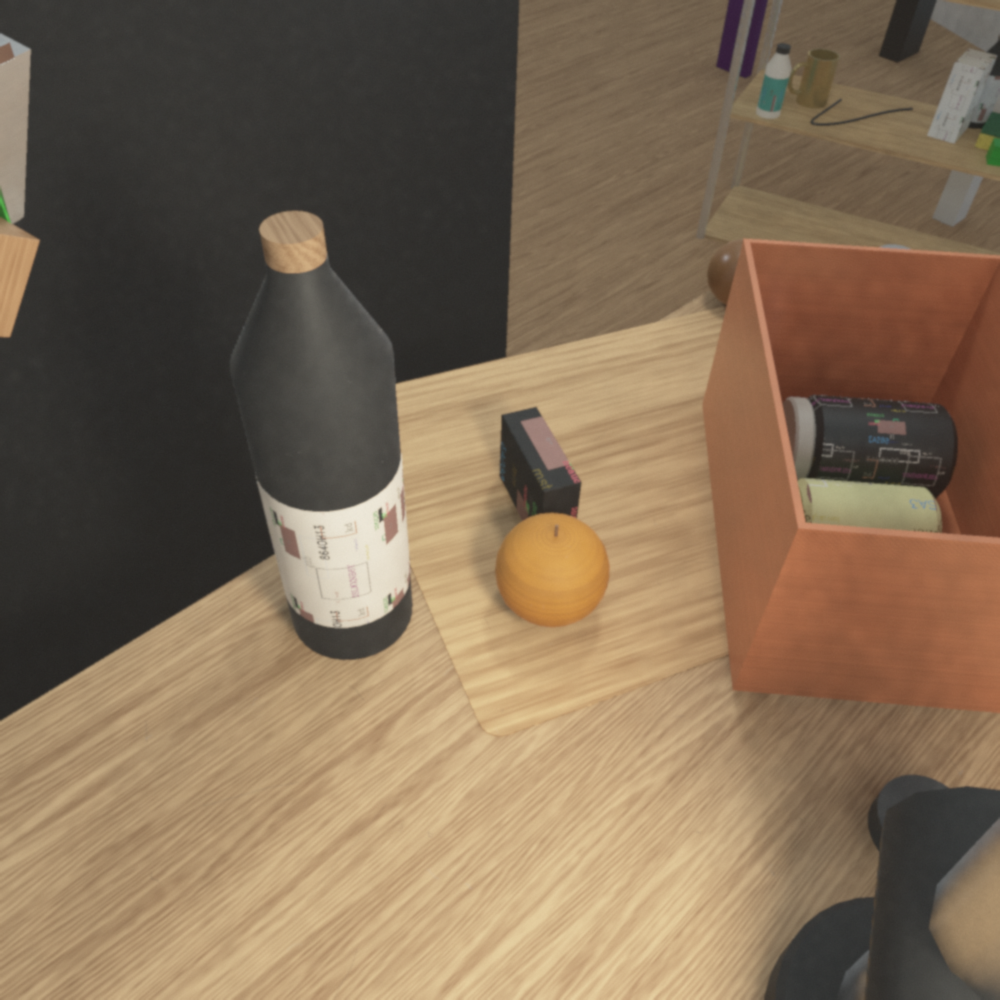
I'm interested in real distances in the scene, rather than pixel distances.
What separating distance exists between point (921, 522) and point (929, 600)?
13.0 centimetres

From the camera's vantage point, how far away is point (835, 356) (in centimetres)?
76.9

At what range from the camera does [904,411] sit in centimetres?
69.9

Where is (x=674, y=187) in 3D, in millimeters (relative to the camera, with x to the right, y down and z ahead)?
(473, -847, 2444)

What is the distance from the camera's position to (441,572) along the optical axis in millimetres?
686

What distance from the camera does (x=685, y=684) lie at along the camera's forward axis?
0.626m

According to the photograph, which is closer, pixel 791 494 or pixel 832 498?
pixel 791 494

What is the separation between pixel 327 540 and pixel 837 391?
492 millimetres

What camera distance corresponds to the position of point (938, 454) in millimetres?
686

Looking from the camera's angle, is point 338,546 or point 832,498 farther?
point 832,498

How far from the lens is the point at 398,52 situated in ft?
3.064

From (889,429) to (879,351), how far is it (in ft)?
0.343

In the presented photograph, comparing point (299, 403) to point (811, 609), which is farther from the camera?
point (811, 609)

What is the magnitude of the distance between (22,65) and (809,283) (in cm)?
59.0

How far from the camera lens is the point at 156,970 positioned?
495 millimetres

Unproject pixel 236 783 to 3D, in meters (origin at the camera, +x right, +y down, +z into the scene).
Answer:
(-0.166, 0.179, 0.569)

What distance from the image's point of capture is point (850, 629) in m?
0.560
